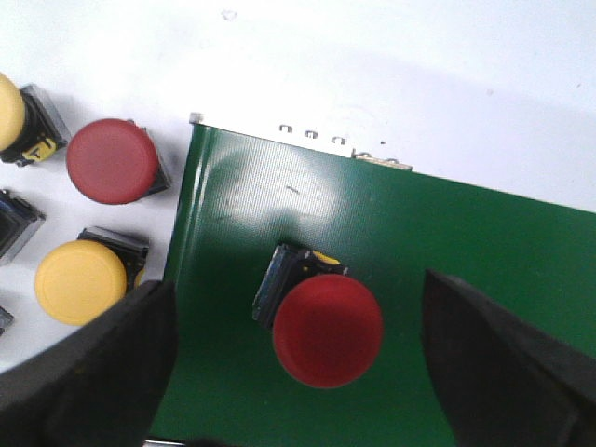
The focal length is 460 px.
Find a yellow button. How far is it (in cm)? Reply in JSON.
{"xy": [81, 275], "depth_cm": 20.4}
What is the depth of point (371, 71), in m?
0.297
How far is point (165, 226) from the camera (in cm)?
27.9
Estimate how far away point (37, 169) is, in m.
0.266
